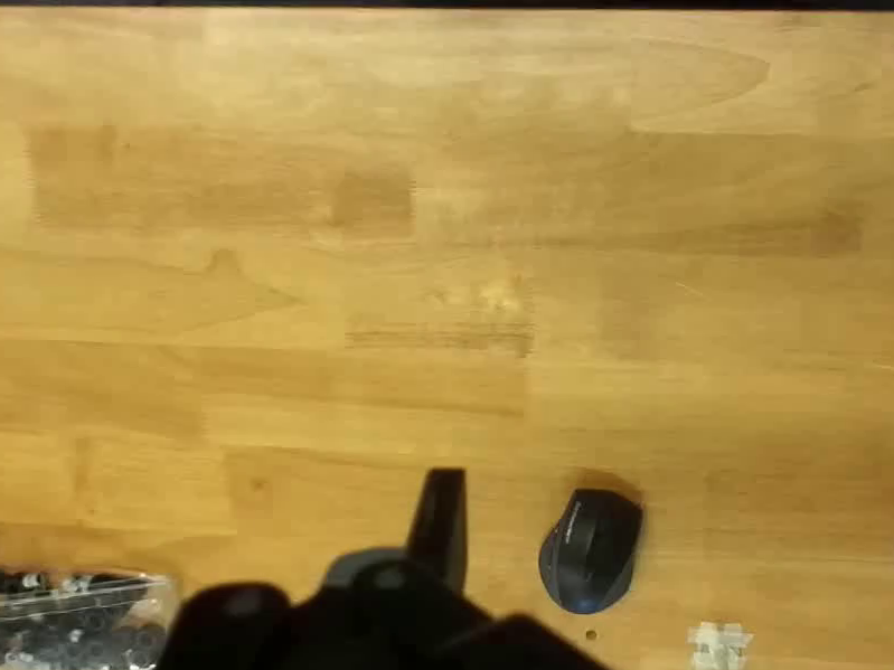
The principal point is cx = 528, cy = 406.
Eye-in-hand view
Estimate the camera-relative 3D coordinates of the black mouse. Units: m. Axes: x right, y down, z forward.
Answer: (0.042, 0.107, 0.589)
